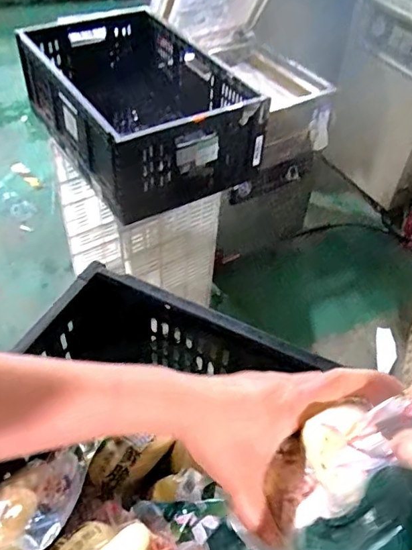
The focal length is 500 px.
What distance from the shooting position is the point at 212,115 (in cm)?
112.5

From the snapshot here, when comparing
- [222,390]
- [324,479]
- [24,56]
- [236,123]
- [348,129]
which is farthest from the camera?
[348,129]

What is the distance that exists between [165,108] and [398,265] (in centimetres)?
127.0

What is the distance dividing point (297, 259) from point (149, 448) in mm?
1571

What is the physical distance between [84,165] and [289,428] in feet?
3.61

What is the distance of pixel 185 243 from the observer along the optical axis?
1445 millimetres

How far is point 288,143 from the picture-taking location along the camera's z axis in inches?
63.89

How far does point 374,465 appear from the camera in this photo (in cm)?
26.4

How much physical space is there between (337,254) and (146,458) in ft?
6.01

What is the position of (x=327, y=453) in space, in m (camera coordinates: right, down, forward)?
(0.068, 0.100, 0.273)

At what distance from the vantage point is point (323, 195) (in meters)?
2.14

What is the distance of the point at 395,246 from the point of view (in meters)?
2.14

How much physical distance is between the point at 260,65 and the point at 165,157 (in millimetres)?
765

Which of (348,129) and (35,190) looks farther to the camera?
(35,190)

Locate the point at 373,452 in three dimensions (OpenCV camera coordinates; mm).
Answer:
(92, 98, 268)

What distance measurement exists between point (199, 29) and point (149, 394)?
61.79 inches

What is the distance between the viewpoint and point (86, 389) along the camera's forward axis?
12.79 inches

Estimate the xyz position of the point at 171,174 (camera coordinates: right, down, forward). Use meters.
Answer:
(-0.081, -0.229, 1.186)

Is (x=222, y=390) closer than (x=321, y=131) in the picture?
Yes

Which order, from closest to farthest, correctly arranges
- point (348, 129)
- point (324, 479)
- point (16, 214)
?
point (324, 479)
point (348, 129)
point (16, 214)

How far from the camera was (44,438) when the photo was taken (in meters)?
0.32

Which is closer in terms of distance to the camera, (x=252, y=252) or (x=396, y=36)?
(x=396, y=36)

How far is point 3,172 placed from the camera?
2.37m
